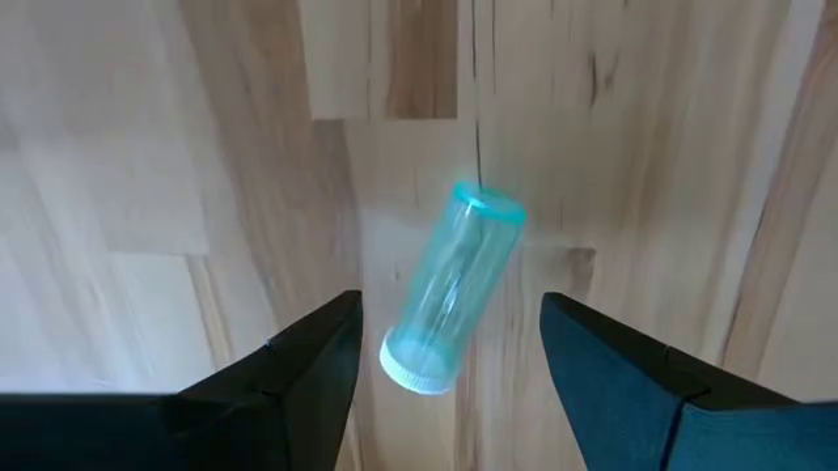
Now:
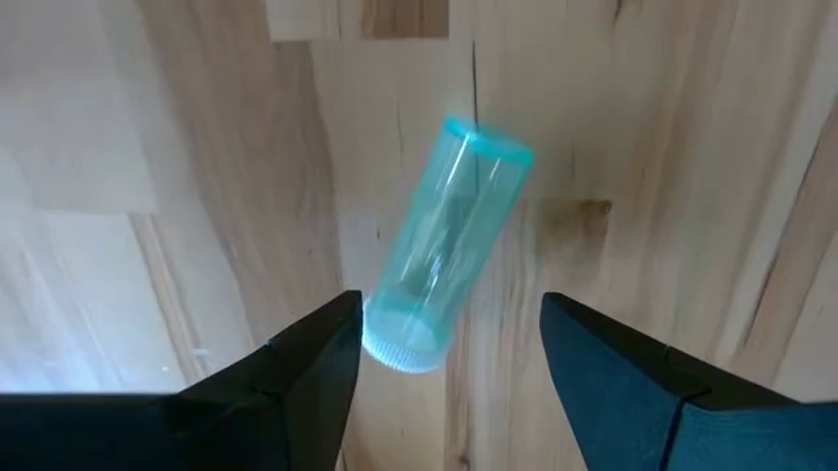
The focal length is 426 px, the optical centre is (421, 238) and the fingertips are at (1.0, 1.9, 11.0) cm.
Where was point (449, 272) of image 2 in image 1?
[457, 309]
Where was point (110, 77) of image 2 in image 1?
[176, 143]
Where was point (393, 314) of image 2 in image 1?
[410, 345]
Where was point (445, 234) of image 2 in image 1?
[454, 277]
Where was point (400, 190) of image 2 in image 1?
[416, 239]
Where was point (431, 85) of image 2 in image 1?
[442, 155]
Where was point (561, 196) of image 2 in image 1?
[552, 244]
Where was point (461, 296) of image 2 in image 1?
[468, 330]
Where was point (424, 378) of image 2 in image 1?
[437, 399]
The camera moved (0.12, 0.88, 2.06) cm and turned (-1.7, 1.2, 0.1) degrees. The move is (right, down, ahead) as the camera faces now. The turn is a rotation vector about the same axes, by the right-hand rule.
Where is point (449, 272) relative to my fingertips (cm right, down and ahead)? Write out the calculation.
Same point in image 1: (457, 309)
Lens distortion: small
Corrected for the turn = (457, 309) rotated by (1.7, -1.2, -0.1) degrees = (448, 296)
Disparity in y = 296 − 272 = 24 px
Pixels from centre = 296 − 238 = 58 px
Depth = (focal length × move down − pixels from centre × move ahead) ÷ disparity = (426 × 0.88 − 58 × 2.06) ÷ 24 = (374.88 − 119.48) ÷ 24 = 255.4 ÷ 24 = 10.6 cm
Right of the camera = (x − centre x) × depth ÷ focal length = (449 − 421) × 10.6 ÷ 426 = 0.7 cm
Down from the camera = (y − centre y) × depth ÷ focal length = (272 − 238) × 10.6 ÷ 426 = 0.8 cm
From the fingertips = (right, down, depth) − fingertips = (0.7, 0.8, 10.6) − (1.0, 1.9, 11.0) = (-0.3, -1.1, -0.4) cm
Between the fingers? maybe
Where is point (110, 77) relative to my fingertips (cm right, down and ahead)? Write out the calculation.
Same point in image 1: (176, 143)
Lens distortion: small
Corrected for the turn = (176, 143) rotated by (1.7, -1.2, -0.1) degrees = (162, 129)
Disparity in x = 162 − 110 = 52 px
Pixels from centre = 162 − 421 = -259 px
Depth = (focal length × move right − pixels from centre × move ahead) ÷ disparity = (426 × 0.12 − (-259) × 2.06) ÷ 52 = (51.12 − (-533.54)) ÷ 52 = 584.66 ÷ 52 = 11.2 cm
Right of the camera = (x − centre x) × depth ÷ focal length = (110 − 421) × 11.2 ÷ 426 = -8.2 cm
Down from the camera = (y − centre y) × depth ÷ focal length = (77 − 238) × 11.2 ÷ 426 = -4.2 cm
From the fingertips = (right, down, depth) − fingertips = (-8.2, -4.2, 11.2) − (1.0, 1.9, 11.0) = (-9.2, -6.1, 0.2) cm
Between the fingers? no
